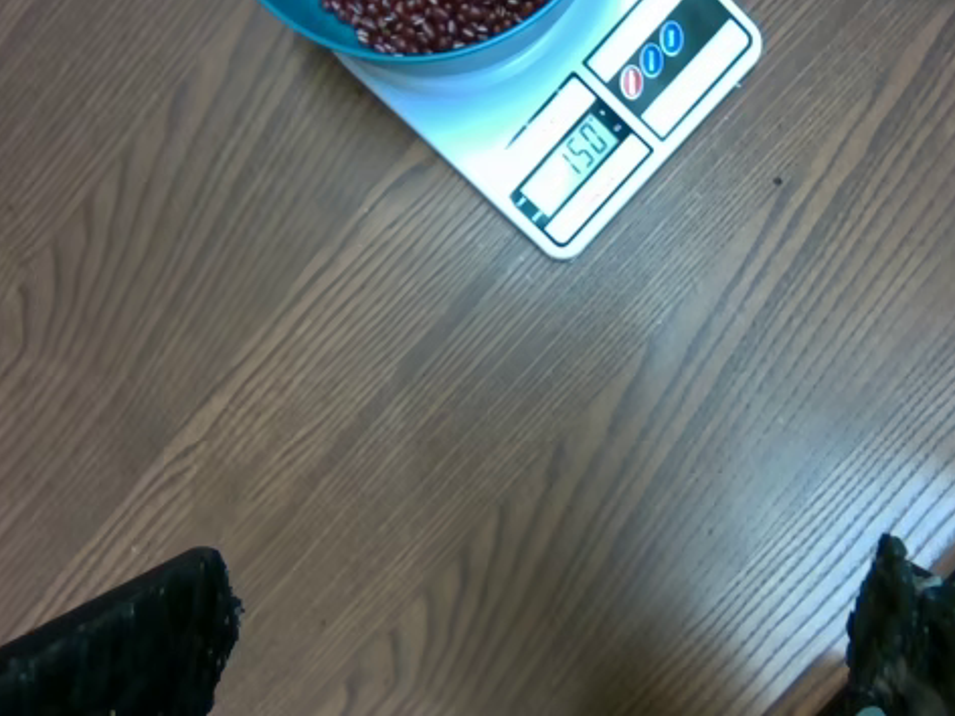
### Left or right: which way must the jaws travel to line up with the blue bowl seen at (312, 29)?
Left

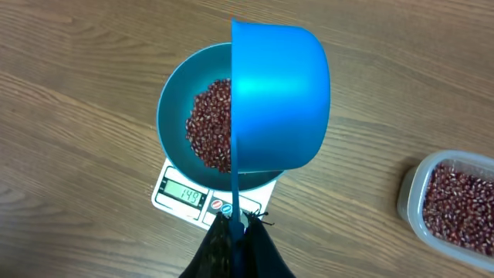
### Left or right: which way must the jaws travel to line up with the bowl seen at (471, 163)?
Right

